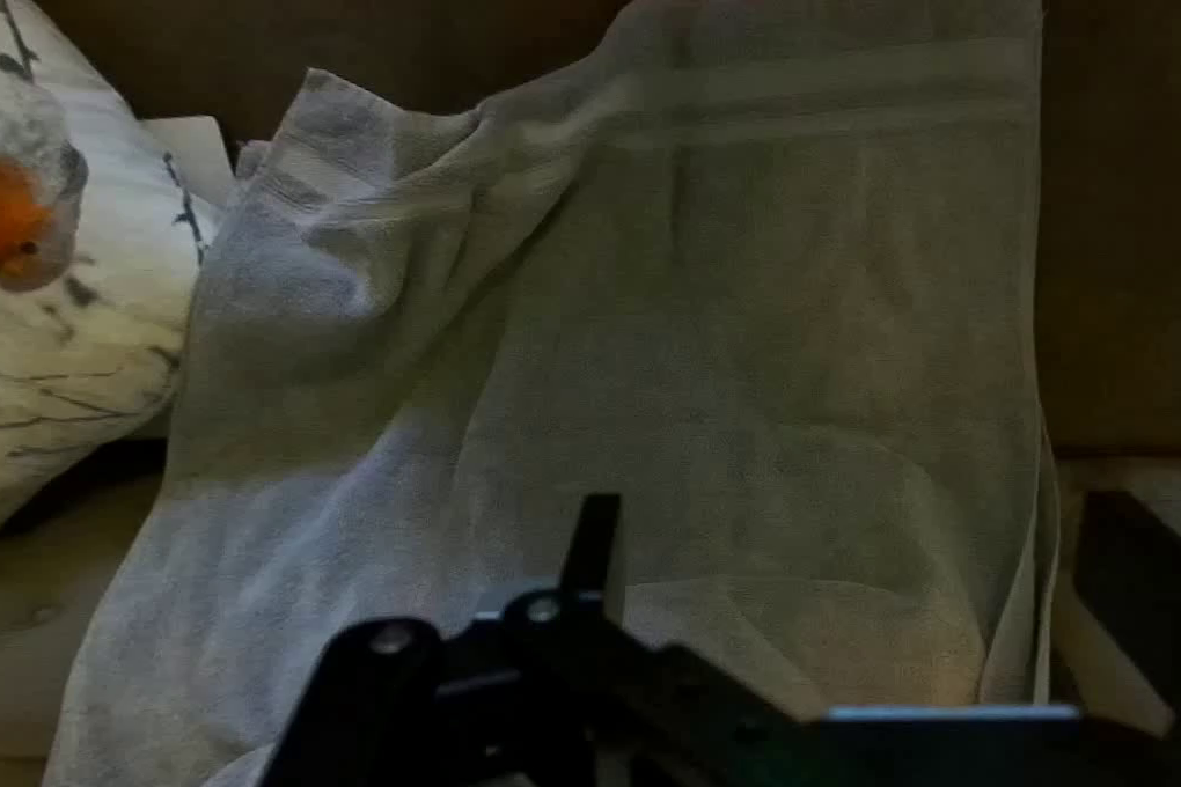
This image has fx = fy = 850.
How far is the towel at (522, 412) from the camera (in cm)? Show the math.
True size ≈ 76.2 cm
Edges: (171, 423), (1035, 397)
Size in the image = √((1035 - 171)² + (423 - 397)²) = 864 px
Depth = focal length · true size / size in the image = 850 · 76.2 / 864 = 75.0 cm
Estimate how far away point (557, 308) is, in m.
0.772
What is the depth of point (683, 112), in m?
0.756
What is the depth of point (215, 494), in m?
0.736
